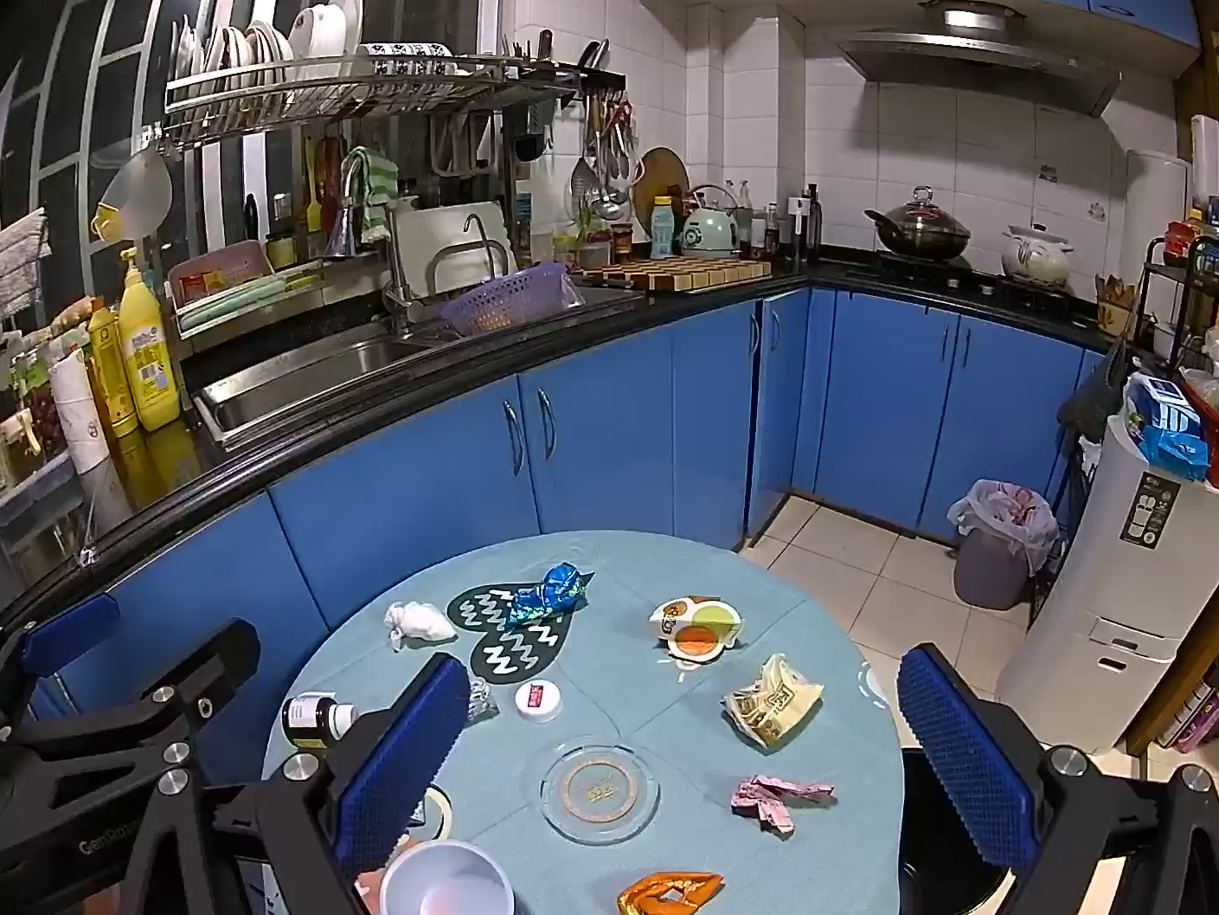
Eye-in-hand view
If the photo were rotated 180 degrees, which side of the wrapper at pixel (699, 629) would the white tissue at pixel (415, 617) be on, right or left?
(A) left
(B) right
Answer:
B
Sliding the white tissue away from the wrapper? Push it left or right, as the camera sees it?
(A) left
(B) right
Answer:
A
